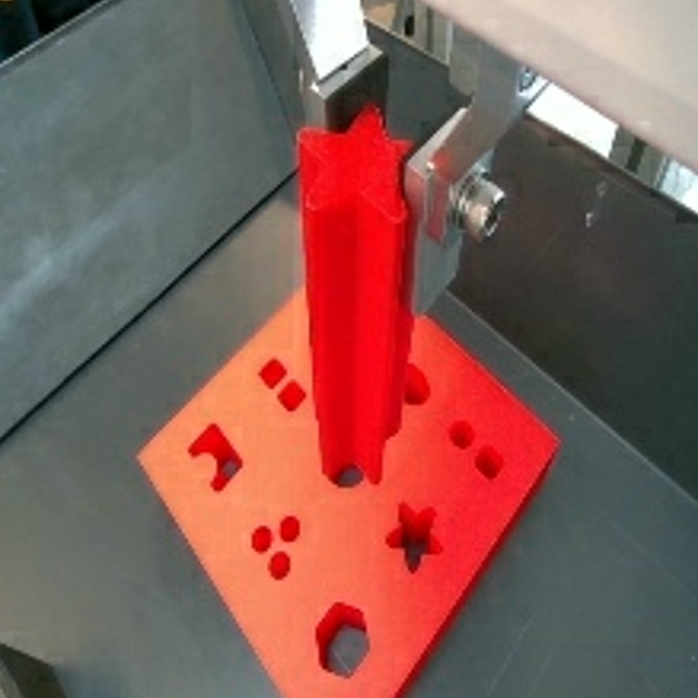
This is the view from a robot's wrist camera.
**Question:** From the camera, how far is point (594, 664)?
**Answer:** about 13.6 in

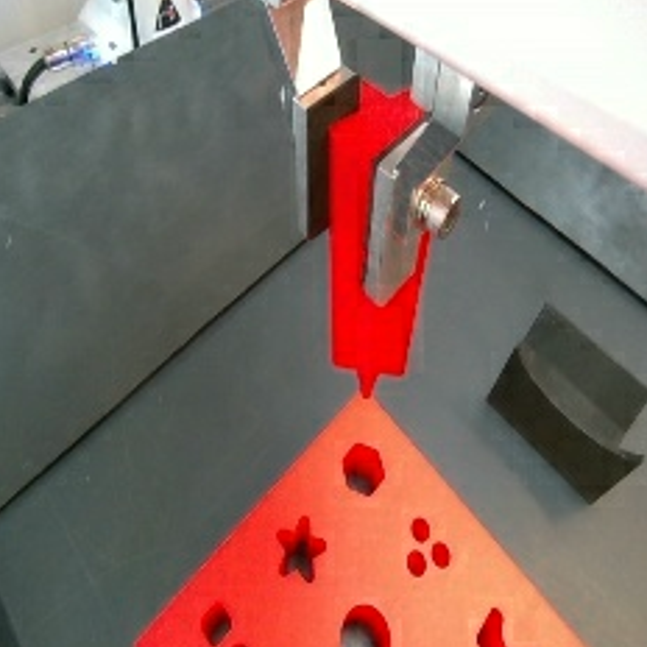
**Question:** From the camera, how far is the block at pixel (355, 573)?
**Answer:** about 12.7 in

